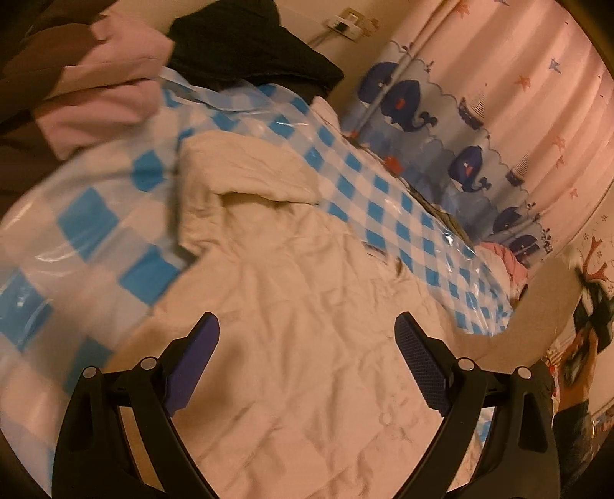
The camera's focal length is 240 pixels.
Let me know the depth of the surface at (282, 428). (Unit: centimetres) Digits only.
15.6
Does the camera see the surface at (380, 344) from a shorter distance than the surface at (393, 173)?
yes
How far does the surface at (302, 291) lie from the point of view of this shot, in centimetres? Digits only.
28.0
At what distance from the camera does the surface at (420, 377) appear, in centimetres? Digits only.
8.0
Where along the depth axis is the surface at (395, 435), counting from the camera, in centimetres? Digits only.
20.1
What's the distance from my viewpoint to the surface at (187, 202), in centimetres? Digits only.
20.4
